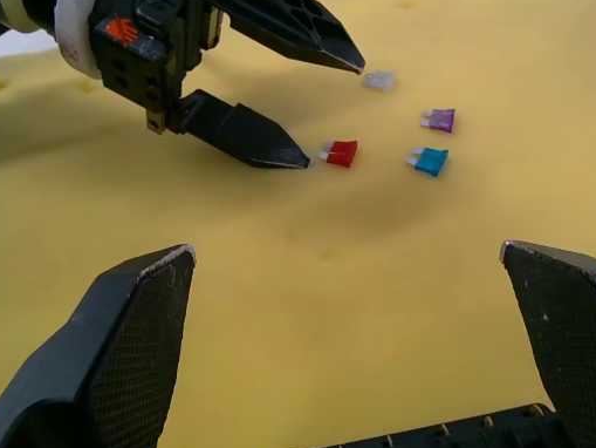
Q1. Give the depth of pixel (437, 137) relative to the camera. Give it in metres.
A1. 0.253

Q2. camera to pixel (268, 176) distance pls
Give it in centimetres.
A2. 23.6

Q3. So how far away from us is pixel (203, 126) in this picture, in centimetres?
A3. 23.7

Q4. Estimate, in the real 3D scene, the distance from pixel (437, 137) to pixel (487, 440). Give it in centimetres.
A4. 16.9

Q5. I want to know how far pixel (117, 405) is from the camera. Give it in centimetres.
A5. 6.6

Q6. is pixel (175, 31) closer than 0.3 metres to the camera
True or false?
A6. True.

